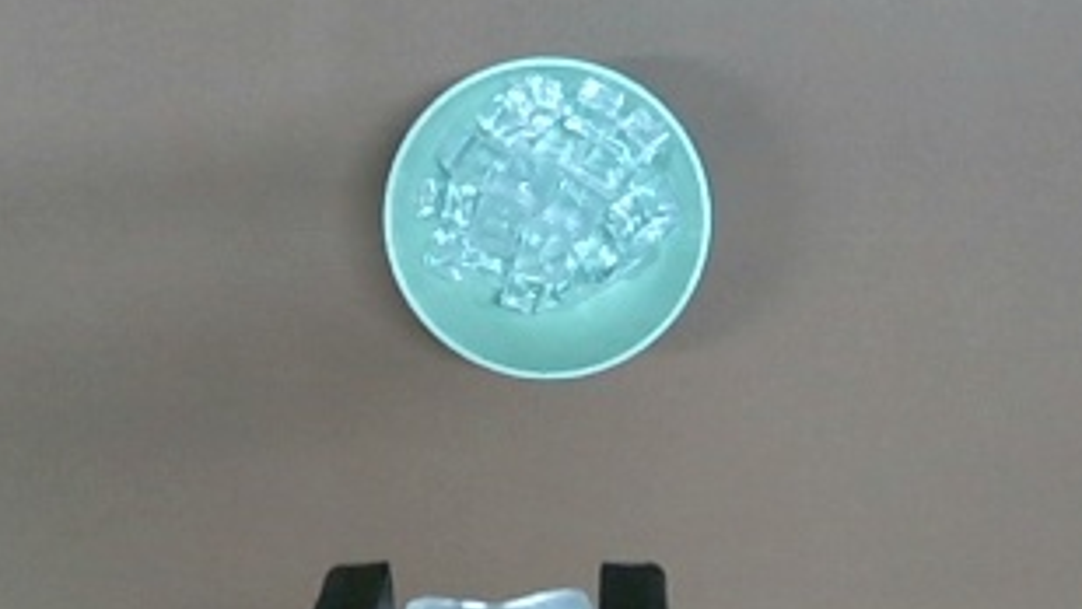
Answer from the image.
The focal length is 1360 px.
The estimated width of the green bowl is 135 millimeters.
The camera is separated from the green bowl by 580 millimeters.
